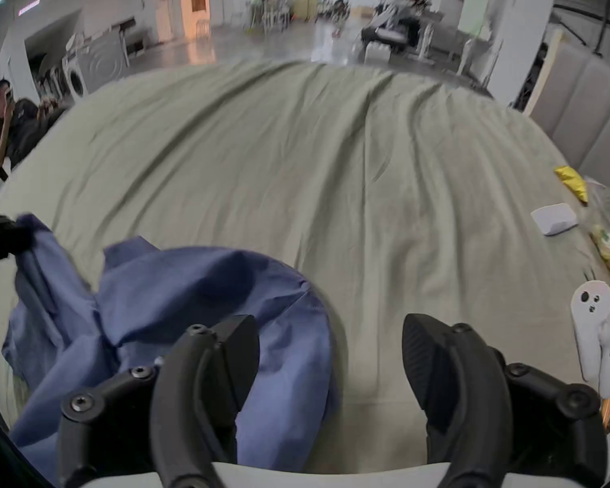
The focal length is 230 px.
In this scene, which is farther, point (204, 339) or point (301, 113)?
point (301, 113)

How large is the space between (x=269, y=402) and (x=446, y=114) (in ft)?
1.797

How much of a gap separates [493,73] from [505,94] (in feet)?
1.928

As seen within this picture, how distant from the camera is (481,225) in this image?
0.220m

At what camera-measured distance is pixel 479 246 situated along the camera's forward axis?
0.678ft

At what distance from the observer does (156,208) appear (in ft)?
0.800

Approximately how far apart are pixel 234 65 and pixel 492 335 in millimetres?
824

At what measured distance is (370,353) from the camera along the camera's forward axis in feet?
0.541

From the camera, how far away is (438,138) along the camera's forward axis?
312 millimetres

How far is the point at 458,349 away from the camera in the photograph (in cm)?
6.3

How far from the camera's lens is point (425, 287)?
0.621 ft

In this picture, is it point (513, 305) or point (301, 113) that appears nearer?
point (513, 305)

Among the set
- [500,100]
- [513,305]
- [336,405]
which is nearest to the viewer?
[336,405]

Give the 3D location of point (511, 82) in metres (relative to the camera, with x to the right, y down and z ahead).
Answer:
(2.143, -1.658, 1.286)

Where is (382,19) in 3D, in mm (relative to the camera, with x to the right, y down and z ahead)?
(1007, -3200, 2053)

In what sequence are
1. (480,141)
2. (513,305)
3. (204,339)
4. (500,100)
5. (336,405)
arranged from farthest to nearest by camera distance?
(500,100) > (480,141) > (513,305) > (336,405) > (204,339)

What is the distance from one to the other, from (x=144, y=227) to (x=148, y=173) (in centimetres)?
10.2

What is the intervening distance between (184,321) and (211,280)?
1.72 inches

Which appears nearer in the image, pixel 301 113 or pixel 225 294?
pixel 225 294

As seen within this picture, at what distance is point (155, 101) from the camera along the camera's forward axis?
0.422 metres

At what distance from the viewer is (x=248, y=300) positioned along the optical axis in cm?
18.3

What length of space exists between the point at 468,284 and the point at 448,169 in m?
0.175

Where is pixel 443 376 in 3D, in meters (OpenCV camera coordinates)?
(0.047, 0.049, 0.063)
